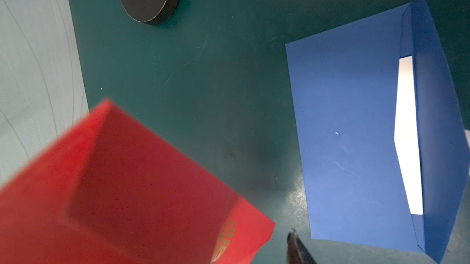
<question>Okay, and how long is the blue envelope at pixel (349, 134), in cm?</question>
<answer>21.8</answer>
